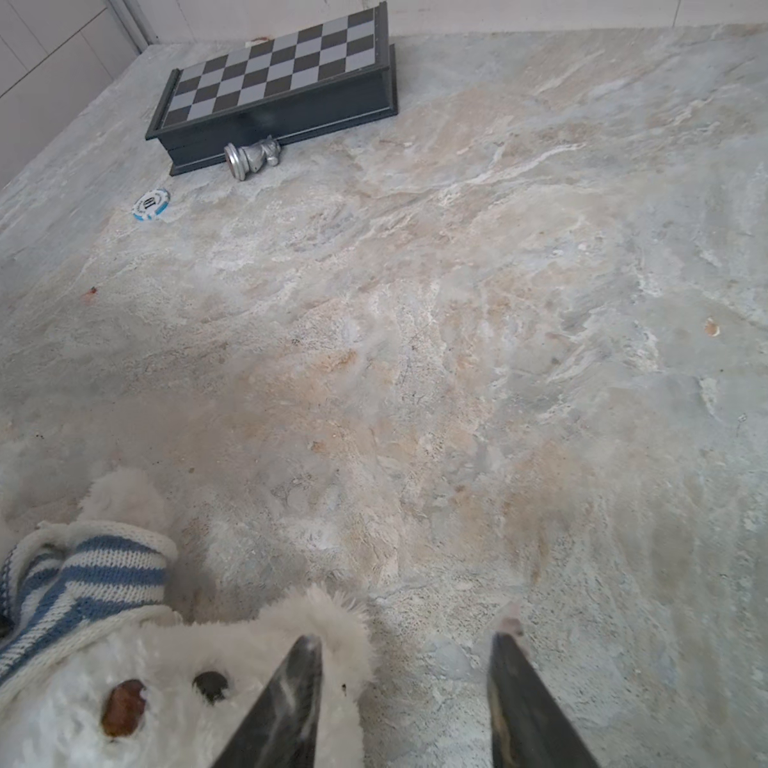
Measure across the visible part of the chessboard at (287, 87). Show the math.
Actual span ≈ 25.0 cm
Edge pixels: (149, 127), (392, 57)
Apparent span = √((392 - 149)² + (127 - 57)²) = 253 px
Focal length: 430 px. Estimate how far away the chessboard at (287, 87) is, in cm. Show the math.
Distance = focal length × actual span / apparent span = 430 × 25.0 / 253 = 42.5 cm
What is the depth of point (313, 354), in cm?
30.6
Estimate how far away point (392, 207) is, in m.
0.358
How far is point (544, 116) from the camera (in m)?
0.365
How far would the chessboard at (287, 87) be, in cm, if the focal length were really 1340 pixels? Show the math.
Distance = focal length × actual span / apparent span = 1340 × 25.0 / 253 = 132.4 cm
